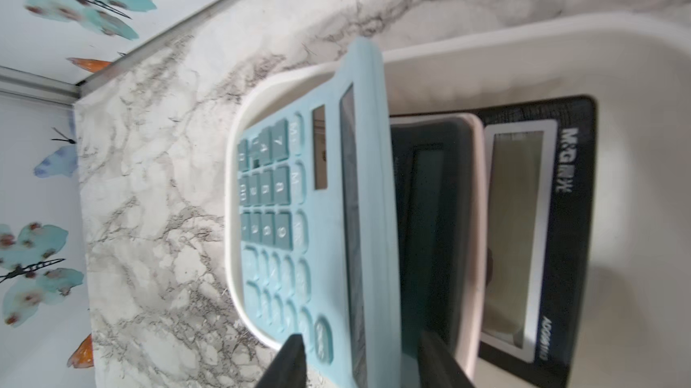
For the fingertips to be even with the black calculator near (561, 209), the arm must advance 5.2 centimeters.
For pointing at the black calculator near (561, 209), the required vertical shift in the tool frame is up.
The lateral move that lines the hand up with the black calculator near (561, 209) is 9.7 centimeters to the right.
